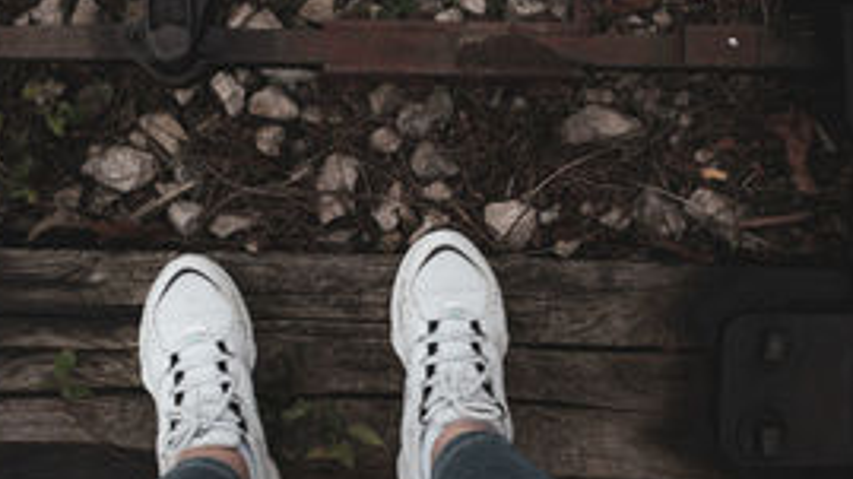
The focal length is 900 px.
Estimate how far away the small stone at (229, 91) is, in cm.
241.2
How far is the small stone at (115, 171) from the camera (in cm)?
239.6
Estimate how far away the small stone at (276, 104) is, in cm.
239.5
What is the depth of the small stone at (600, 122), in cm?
238.3
